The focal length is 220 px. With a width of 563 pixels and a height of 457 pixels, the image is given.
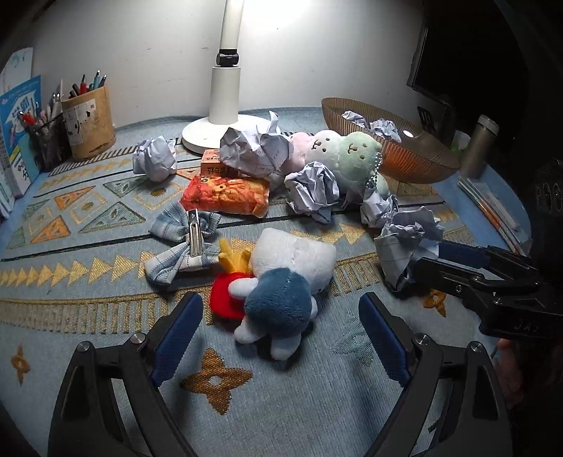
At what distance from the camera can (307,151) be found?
0.210m

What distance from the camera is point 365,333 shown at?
14.0cm

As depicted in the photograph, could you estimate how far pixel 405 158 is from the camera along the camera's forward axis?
22.6 centimetres

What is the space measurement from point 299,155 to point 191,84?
0.949ft

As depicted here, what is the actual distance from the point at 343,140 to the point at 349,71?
333mm

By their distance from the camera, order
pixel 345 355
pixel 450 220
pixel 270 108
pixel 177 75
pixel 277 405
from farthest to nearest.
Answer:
pixel 270 108, pixel 177 75, pixel 450 220, pixel 345 355, pixel 277 405

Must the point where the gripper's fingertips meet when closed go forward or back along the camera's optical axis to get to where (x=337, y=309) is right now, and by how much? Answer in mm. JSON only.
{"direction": "forward", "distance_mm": 22}

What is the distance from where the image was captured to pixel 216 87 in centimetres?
27.3

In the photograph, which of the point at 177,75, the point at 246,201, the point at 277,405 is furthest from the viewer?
the point at 177,75

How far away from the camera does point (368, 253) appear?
194 mm

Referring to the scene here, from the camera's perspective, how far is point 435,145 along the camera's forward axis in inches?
13.28

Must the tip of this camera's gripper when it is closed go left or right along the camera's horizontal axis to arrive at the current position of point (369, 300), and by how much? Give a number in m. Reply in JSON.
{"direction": "right", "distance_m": 0.047}

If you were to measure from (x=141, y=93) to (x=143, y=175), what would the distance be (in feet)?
0.721

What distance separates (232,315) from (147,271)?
0.247 feet

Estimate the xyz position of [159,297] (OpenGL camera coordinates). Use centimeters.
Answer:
(-8.7, -4.6, -13.7)

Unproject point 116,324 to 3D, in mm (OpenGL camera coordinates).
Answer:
(-118, -65, -114)

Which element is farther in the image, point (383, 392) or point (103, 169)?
point (103, 169)

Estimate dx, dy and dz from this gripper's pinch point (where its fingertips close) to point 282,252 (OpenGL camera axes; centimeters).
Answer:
(0.2, 2.4, -0.3)

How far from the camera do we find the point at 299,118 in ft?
1.370

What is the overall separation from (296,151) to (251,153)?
0.054 m

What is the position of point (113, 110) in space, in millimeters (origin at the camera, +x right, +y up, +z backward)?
(-329, 248, -279)

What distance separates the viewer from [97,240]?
158mm

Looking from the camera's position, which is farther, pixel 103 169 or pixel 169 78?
pixel 169 78

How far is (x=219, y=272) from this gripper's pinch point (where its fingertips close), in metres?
0.054

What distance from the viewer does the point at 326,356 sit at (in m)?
0.126

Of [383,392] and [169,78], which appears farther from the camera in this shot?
[169,78]

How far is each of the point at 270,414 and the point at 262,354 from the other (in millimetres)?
41
